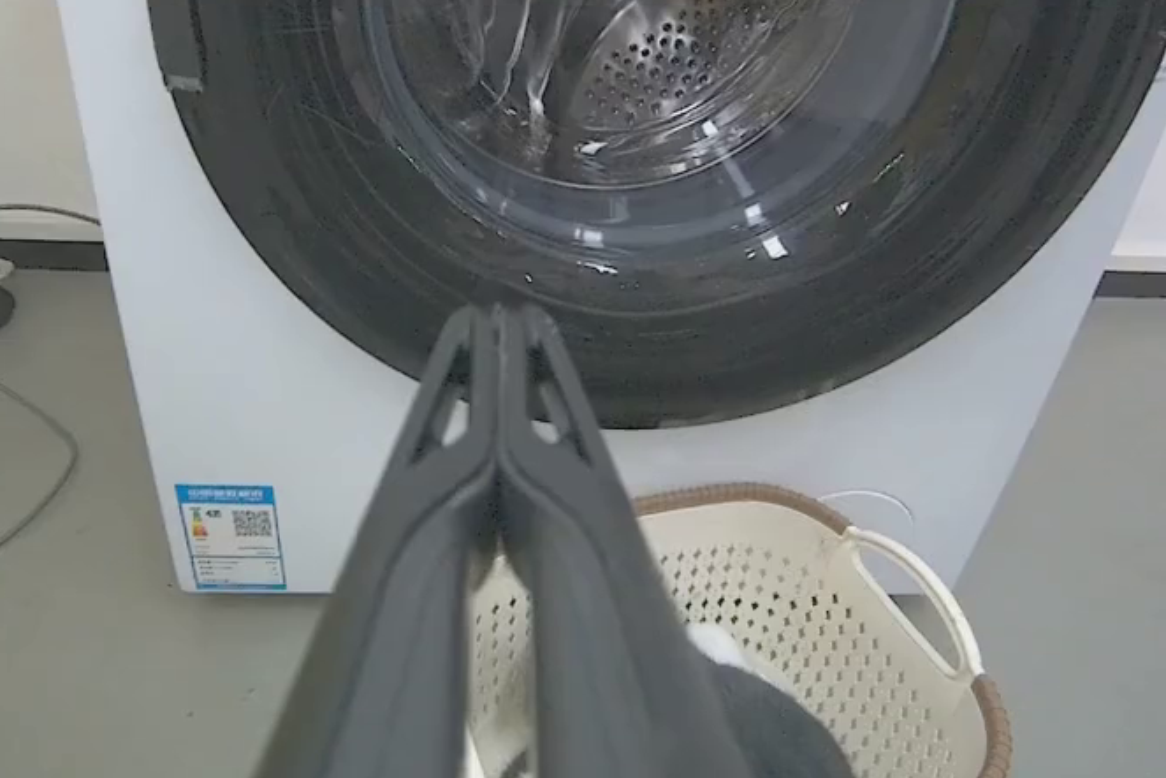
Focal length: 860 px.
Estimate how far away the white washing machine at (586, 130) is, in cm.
48.2
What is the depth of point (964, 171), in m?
0.460
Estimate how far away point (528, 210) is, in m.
0.532
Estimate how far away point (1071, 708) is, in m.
0.638
